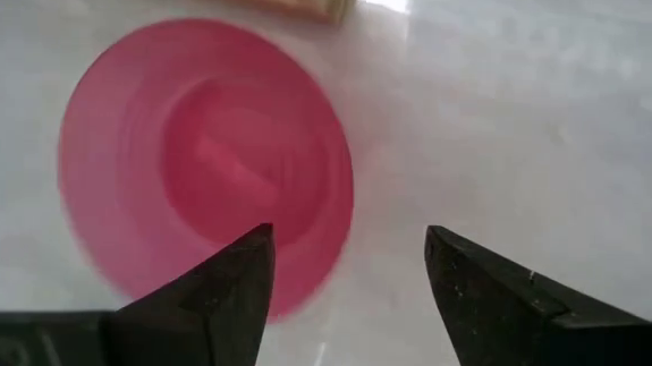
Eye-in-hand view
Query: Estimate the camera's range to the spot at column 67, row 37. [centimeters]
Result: 19.2 centimeters
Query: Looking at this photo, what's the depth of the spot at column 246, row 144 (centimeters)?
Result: 18.3 centimeters
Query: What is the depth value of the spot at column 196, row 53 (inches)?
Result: 7.0 inches
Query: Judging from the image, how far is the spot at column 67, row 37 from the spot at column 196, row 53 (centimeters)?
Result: 7.8 centimeters
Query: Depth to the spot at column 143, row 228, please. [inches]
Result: 8.0 inches
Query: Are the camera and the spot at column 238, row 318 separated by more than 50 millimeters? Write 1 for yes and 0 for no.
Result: 1
